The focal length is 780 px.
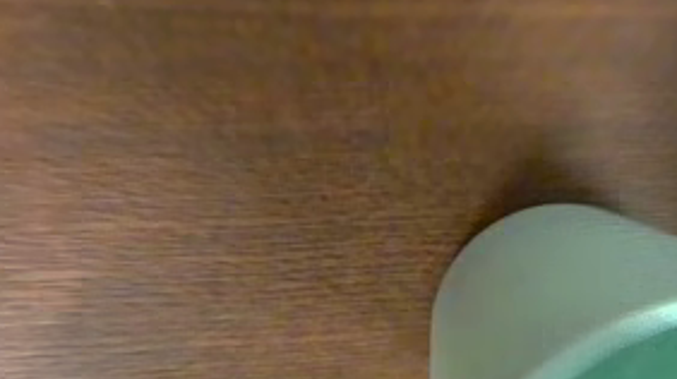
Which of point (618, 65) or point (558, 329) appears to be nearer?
point (558, 329)

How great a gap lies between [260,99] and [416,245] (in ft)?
0.162

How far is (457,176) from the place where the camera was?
0.179 metres

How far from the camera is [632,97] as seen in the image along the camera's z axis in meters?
0.175

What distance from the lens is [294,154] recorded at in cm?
17.8

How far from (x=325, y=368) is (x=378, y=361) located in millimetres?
13

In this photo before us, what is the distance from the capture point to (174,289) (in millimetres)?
185

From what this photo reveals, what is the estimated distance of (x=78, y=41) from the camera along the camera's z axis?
17.3 centimetres

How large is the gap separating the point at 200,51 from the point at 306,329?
0.226 feet

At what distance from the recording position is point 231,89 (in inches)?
6.89

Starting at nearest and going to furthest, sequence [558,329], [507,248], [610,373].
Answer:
1. [558,329]
2. [507,248]
3. [610,373]

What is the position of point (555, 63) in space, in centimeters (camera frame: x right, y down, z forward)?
(4.9, -2.8, 17.3)

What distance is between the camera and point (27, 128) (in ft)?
0.581

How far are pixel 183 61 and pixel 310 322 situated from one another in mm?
67

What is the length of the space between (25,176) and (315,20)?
7.4 centimetres

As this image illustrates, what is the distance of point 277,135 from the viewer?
17.7 centimetres

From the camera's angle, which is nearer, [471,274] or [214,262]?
[471,274]

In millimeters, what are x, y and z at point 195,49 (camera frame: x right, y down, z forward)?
(-31, -30, 173)

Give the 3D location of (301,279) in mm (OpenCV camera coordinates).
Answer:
(-8, 21, 185)

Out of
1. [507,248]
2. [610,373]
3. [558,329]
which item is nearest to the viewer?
[558,329]

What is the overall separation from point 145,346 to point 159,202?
0.036 meters

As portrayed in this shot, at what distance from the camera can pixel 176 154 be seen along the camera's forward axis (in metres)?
0.178
